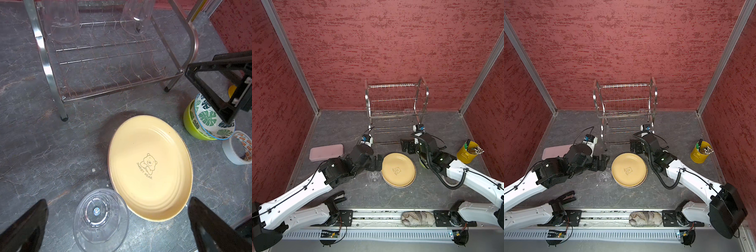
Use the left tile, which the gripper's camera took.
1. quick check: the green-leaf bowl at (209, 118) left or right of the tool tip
right
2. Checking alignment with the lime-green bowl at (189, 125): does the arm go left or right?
right
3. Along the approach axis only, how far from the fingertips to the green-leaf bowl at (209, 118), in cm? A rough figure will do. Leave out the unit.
30
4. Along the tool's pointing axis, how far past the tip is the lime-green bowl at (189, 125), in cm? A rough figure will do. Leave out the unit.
26
